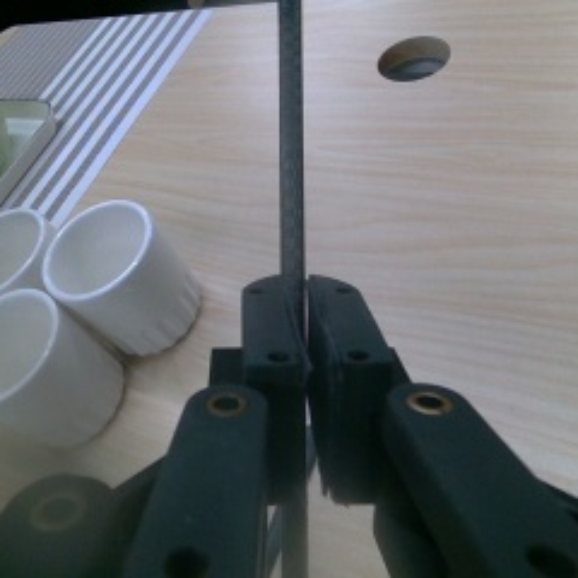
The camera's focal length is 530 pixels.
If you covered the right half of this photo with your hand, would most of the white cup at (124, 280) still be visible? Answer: yes
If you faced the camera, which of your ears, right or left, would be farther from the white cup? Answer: left
